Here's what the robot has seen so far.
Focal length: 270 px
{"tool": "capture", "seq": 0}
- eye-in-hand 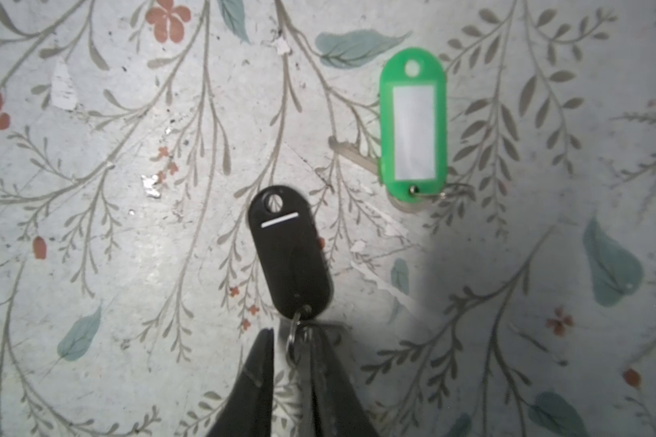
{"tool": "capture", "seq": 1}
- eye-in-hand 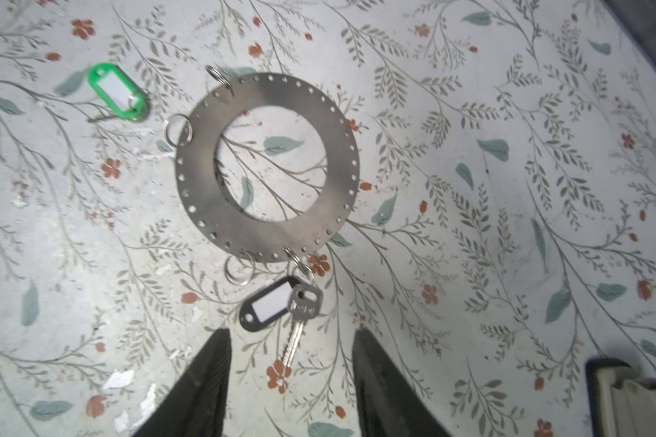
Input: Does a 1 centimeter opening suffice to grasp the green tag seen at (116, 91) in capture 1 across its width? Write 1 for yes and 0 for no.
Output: 0
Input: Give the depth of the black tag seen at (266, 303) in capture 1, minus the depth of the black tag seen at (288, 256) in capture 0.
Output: 9 centimeters.
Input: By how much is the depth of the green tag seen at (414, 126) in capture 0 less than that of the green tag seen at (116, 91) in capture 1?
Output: 11 centimeters.
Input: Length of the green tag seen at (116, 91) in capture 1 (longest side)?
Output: 5 centimeters.
